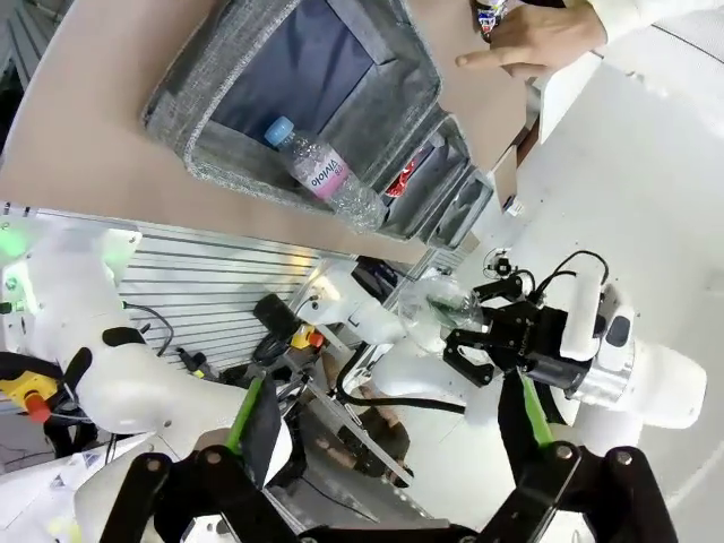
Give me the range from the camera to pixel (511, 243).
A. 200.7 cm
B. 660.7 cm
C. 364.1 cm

C

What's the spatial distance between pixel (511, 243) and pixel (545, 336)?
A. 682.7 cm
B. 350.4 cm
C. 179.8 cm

B

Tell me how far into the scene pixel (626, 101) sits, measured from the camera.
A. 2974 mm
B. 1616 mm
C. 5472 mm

A

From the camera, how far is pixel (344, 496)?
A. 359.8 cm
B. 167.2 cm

A

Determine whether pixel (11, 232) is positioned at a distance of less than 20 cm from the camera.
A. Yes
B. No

B

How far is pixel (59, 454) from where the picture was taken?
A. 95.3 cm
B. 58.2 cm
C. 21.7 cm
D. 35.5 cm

B

